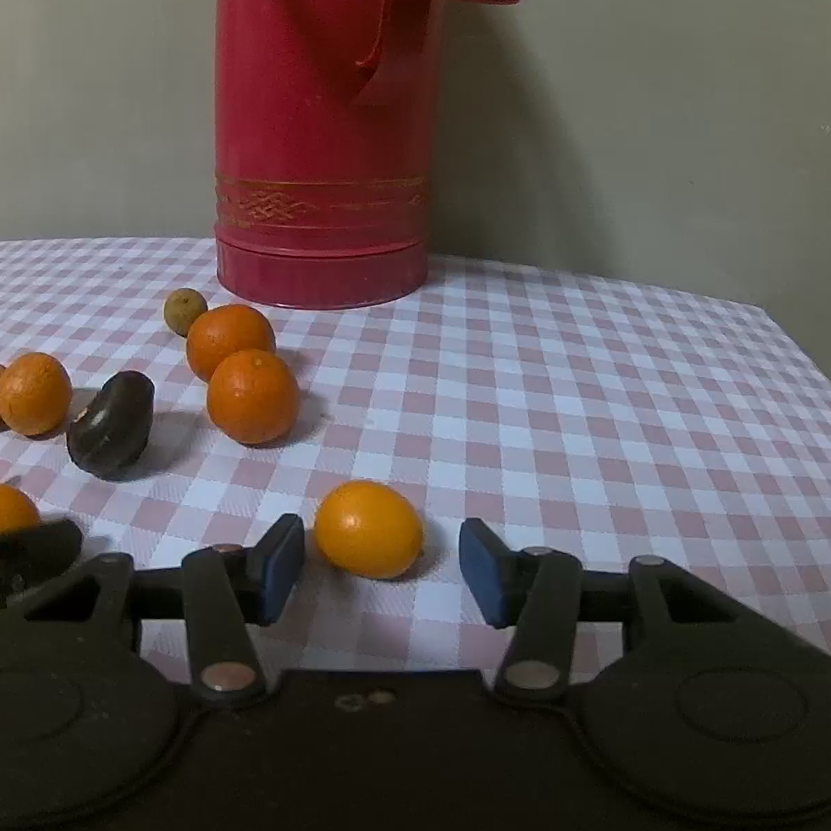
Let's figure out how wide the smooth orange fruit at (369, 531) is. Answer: about 3 cm
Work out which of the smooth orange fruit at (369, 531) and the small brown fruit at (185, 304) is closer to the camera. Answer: the smooth orange fruit
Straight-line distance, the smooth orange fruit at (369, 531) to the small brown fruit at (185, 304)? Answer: about 19 cm
